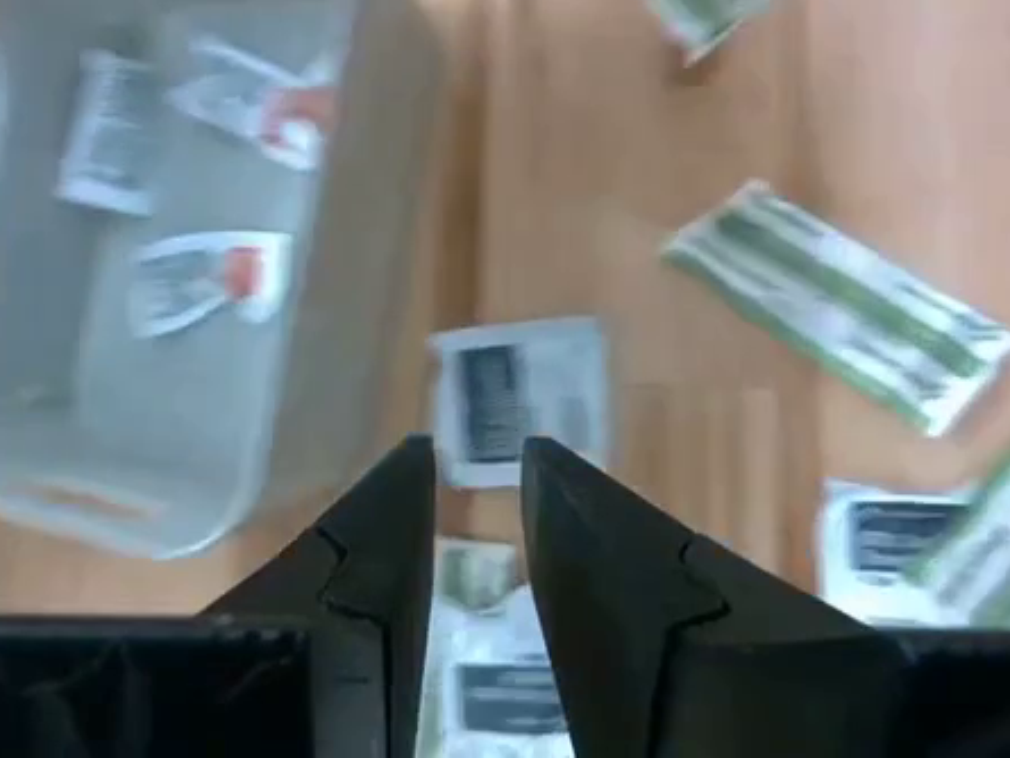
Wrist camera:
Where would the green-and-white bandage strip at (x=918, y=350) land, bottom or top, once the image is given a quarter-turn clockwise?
Bottom

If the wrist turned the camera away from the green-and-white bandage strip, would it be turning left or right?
Left

